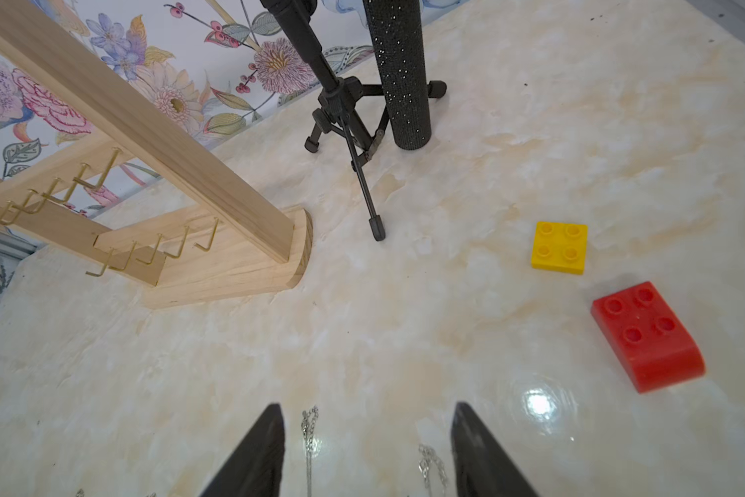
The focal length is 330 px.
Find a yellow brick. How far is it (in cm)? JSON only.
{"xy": [560, 248], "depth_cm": 23.3}
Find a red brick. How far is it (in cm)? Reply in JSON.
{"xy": [647, 335], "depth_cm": 18.5}
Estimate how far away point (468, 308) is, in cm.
25.3
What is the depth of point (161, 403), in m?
0.350
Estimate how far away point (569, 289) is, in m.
0.228
